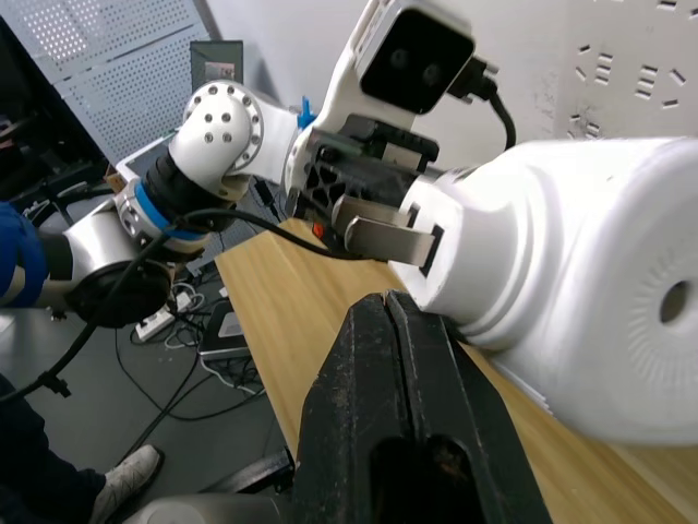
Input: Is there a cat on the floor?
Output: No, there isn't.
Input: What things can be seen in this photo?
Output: There are white robot arms, a black gripper, a wooden tabletop, tangled cables, a power strip and a person's leg and shoe.
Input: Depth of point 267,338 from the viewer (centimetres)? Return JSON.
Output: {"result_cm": 52.6}
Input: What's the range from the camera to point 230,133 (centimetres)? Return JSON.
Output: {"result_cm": 25.9}
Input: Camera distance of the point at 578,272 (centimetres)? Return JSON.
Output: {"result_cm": 6.6}
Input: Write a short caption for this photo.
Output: A wrist camera looks past its dark gripper at white robotic arm parts above a wooden table.
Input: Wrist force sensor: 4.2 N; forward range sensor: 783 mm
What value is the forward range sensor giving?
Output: The forward range sensor reads 783 mm.
